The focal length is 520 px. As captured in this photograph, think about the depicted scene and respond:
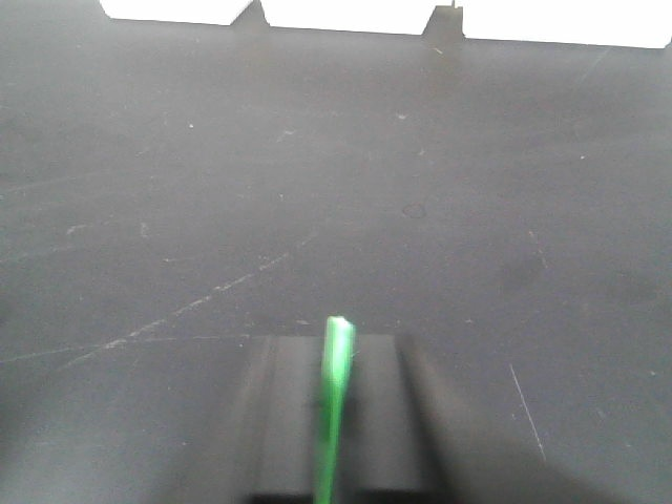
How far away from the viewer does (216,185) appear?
28.5 centimetres

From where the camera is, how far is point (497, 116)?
29.7 cm

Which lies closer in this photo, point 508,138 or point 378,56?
point 508,138

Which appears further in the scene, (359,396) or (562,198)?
(562,198)

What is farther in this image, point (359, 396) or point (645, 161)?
point (645, 161)

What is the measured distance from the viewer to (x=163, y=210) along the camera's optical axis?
276 mm

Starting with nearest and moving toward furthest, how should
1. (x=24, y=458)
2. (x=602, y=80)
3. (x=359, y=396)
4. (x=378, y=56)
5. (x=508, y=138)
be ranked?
(x=359, y=396) → (x=24, y=458) → (x=508, y=138) → (x=602, y=80) → (x=378, y=56)

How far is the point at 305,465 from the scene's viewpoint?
72 millimetres

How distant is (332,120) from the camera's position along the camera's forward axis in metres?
0.313

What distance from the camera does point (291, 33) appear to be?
39.6 cm

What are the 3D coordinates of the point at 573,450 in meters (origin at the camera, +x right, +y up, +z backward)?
(0.079, -0.072, -0.174)

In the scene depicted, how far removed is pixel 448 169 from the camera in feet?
0.892

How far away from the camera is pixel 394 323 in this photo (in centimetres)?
21.4

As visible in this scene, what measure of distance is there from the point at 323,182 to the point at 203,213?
65 millimetres

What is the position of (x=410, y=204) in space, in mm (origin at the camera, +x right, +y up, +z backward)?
(37, 16, -258)

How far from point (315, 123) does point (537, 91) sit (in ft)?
0.433

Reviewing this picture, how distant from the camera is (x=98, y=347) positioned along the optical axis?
0.222 metres

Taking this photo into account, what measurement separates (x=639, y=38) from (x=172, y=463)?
0.346 meters

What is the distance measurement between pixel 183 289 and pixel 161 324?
0.020m

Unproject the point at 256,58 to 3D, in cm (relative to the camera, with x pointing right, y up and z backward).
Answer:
(-5.7, 12.9, -37.6)

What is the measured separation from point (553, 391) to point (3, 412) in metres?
0.210

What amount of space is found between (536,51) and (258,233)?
22.0cm

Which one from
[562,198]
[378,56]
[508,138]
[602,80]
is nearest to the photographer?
[562,198]
